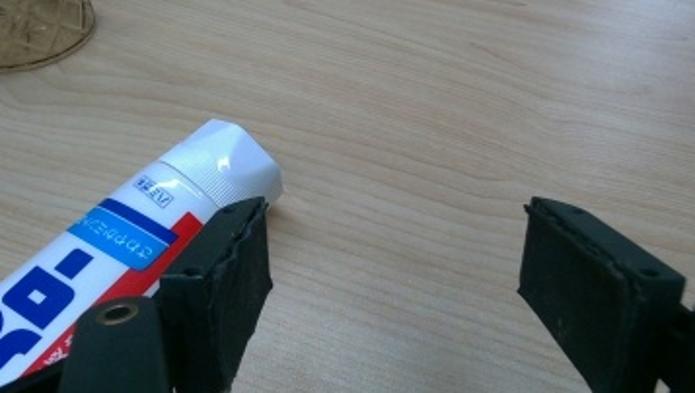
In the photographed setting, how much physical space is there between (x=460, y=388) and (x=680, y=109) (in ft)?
0.62

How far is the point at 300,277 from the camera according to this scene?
15.2 cm

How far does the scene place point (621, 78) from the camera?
0.737 feet

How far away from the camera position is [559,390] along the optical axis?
130mm

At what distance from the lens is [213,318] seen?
0.223 feet

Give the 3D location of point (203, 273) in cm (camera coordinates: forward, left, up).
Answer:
(6.7, 2.3, -1.2)

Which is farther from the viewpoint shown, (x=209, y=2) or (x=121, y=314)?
(x=209, y=2)

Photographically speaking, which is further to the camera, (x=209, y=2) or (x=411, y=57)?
(x=209, y=2)

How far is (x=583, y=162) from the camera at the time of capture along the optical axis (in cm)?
18.8

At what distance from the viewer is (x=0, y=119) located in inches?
7.73

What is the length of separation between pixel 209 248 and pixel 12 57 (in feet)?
0.69

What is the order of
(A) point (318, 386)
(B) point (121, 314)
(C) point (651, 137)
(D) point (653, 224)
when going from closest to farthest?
(B) point (121, 314)
(A) point (318, 386)
(D) point (653, 224)
(C) point (651, 137)

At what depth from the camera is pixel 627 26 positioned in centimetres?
25.6

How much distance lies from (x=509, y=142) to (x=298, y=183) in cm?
9.8

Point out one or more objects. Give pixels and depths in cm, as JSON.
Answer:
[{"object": "tube", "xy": [123, 248], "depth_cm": 11.9}, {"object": "cup", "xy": [14, 14], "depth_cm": 20.2}]

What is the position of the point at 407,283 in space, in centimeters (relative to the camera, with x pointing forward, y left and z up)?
(15.1, -2.2, -3.1)

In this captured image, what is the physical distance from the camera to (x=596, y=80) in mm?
223

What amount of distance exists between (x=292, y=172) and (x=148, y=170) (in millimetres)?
62
